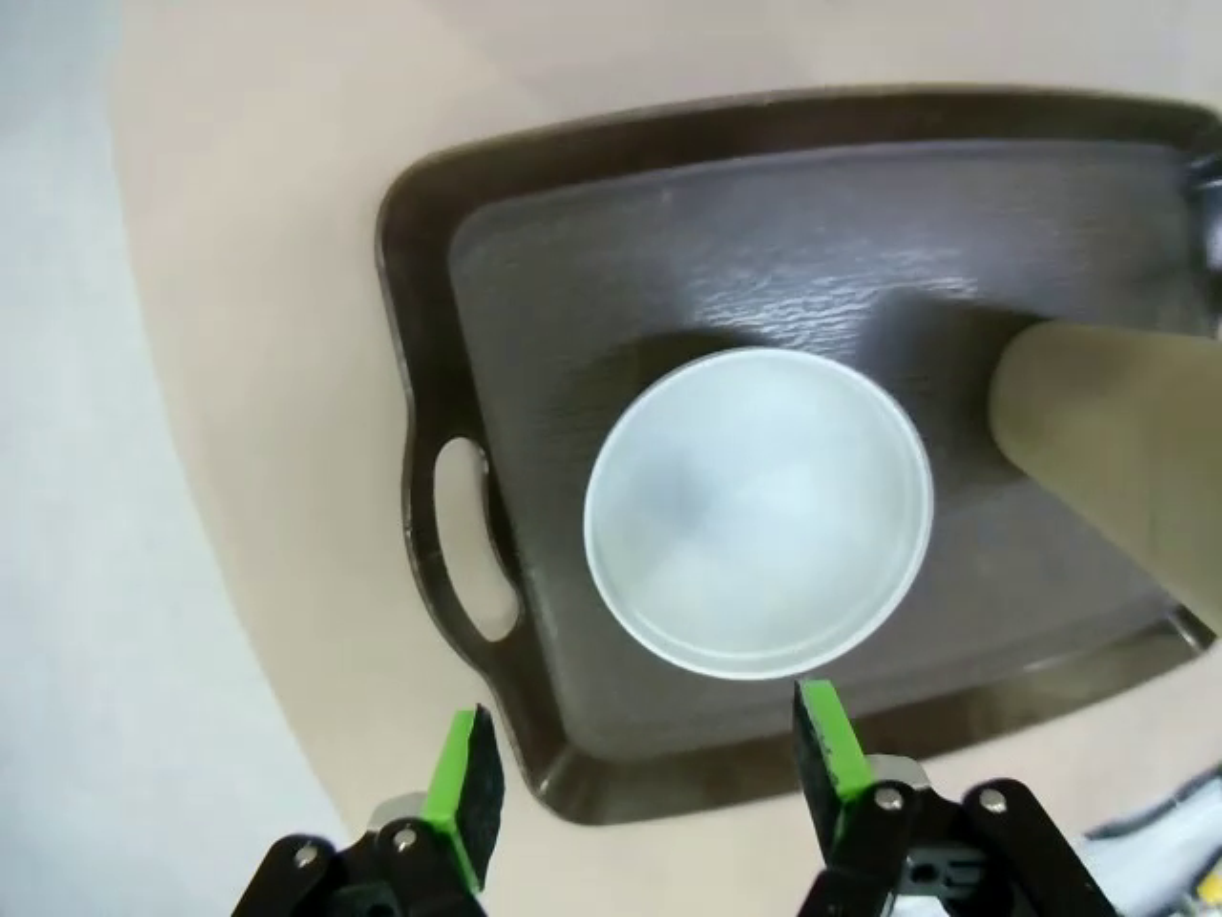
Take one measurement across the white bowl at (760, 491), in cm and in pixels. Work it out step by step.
True size: about 12.8 cm
Edges: (758, 348), (758, 679)
Size in pixels = 679 - 348 = 331 px
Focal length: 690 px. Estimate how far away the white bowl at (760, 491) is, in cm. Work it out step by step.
Depth = focal length * true size / size in pixels = 690 * 12.8 / 331 = 26.7 cm
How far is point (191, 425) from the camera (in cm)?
25.7
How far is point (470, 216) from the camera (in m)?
0.24
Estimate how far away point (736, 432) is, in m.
0.27
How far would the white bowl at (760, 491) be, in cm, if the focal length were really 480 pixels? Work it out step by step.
Depth = focal length * true size / size in pixels = 480 * 12.8 / 331 = 18.6 cm
